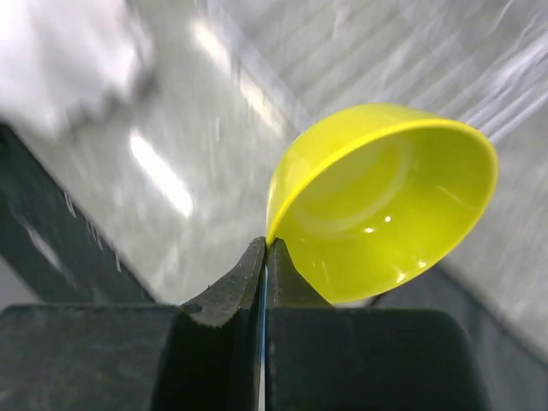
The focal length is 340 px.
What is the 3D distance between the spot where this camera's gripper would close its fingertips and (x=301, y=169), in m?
0.041

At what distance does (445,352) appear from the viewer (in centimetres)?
3.1

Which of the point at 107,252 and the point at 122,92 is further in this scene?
the point at 107,252

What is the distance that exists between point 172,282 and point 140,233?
0.259 feet

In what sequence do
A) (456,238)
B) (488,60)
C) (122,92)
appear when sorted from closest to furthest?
(456,238), (122,92), (488,60)

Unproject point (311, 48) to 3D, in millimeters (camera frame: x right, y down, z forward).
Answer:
(41, -206, 445)

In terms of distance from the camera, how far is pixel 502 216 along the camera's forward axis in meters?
0.445

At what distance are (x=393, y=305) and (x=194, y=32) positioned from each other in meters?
0.450

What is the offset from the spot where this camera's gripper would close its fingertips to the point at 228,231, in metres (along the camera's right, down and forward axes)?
(-0.065, 0.019, 0.303)

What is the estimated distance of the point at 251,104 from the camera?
17.63 inches

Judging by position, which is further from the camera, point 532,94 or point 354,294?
point 532,94

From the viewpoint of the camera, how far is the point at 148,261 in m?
0.455

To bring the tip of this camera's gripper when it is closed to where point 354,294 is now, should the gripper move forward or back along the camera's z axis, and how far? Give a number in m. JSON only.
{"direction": "forward", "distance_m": 0.036}

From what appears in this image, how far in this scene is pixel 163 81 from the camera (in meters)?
0.450

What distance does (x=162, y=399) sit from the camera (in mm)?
31

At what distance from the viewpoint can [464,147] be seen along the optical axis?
142 millimetres

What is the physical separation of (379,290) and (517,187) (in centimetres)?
37.3

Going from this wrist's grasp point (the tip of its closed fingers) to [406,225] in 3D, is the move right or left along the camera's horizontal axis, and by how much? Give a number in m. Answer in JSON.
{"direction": "right", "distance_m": 0.077}

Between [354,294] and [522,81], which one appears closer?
[354,294]

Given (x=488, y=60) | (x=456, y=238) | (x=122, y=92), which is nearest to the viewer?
(x=456, y=238)

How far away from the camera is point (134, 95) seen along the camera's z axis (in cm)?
45.0

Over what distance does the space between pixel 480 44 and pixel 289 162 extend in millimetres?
438

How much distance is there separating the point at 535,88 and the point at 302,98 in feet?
1.011

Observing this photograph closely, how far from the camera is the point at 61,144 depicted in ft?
1.483

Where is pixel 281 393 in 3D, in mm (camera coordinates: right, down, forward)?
(0, 16, 29)

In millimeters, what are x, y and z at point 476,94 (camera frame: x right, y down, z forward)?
(259, -145, 441)

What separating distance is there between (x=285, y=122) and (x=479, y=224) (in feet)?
0.962
